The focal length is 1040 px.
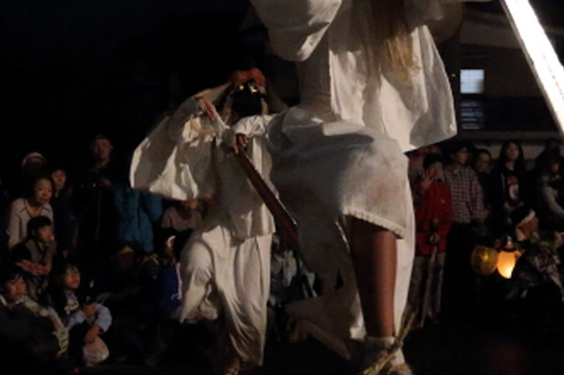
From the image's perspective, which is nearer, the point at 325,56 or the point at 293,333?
the point at 325,56

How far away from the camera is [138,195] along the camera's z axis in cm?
856

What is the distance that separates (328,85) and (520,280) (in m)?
6.90

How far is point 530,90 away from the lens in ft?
75.1

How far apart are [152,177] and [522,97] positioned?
1839cm

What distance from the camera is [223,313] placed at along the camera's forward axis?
6115 millimetres

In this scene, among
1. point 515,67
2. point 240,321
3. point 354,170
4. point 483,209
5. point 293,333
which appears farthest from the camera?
point 515,67

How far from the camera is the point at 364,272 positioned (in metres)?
3.17

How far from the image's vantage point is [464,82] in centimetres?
2324

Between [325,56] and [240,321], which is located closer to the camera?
[325,56]

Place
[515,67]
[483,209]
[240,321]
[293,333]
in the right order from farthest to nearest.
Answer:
[515,67] > [483,209] > [293,333] > [240,321]

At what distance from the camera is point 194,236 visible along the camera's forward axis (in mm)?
6306

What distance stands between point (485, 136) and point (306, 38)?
20.0 metres

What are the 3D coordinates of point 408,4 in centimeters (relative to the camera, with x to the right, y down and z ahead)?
(42, -61, 345)

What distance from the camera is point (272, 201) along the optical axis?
4564mm

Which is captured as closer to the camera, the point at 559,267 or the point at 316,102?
the point at 316,102

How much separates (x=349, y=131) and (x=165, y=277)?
188 inches

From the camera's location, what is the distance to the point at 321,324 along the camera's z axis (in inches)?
141

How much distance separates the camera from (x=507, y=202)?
1154cm

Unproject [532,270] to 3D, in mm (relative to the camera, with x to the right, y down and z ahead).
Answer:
(2319, 764, 9827)

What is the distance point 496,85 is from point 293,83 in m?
7.62

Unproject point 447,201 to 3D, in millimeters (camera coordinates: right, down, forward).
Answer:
(1680, 133, 10698)

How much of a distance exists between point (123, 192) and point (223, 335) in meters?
2.88
